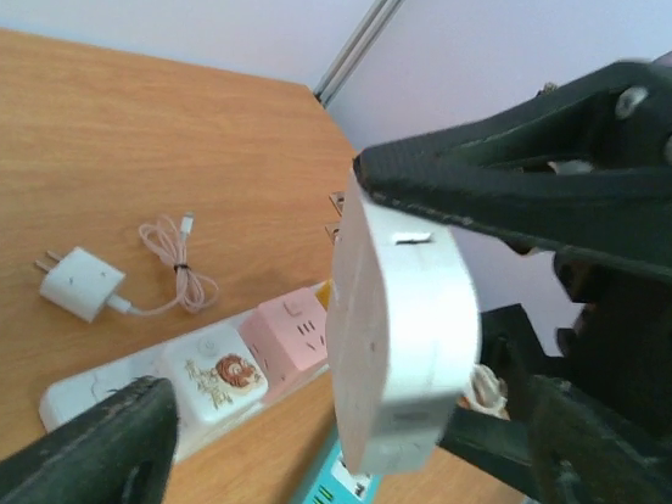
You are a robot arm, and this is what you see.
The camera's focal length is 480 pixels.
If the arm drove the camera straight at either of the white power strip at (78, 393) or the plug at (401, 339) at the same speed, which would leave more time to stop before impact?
the white power strip
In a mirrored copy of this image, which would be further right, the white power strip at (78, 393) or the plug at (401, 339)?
the white power strip
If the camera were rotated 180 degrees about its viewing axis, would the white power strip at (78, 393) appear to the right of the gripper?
yes
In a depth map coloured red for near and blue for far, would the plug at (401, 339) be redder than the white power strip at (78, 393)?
yes
